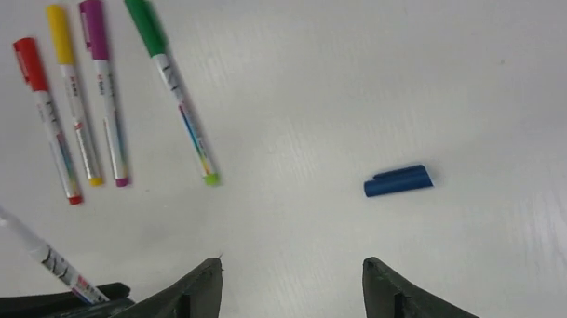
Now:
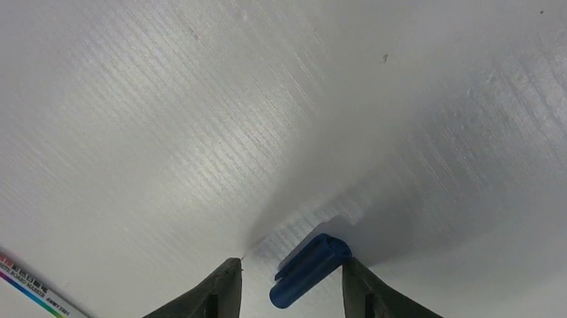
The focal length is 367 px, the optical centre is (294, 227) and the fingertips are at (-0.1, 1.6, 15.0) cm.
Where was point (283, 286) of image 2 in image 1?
[378, 182]
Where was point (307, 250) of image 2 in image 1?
[406, 170]
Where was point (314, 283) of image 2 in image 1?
[402, 189]
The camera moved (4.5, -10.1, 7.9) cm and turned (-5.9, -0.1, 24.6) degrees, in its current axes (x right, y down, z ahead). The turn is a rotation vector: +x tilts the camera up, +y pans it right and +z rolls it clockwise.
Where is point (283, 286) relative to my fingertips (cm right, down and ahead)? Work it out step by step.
Same point in image 1: (378, 182)
Lens distortion: small
Without the rotation = (378, 182) rotated by (5.9, 0.1, -24.6) degrees = (345, 112)
Parallax in y = 112 - 286 = -174 px
Pixels from centre = 112 - 227 = -115 px
Depth = (focal length * move down - pixels from centre * move ahead) / parallax = (367 * (-10.1) - (-115) * 7.9) / (-174) = (-3706.7 - (-908.5)) / (-174) = -2798.2 / (-174) = 16.1 cm
Right of the camera = (x - centre x) * depth / focal length = (283 - 294) * 16.1 / 367 = -0.5 cm
Down from the camera = (y - centre y) * depth / focal length = (286 - 227) * 16.1 / 367 = 2.6 cm
From the fingertips = (right, down, depth) - fingertips = (-0.5, 2.6, 16.1) - (-0.1, 1.6, 15.0) = (-0.4, 1.0, 1.1) cm
Would closing now pinch that exact spot? maybe
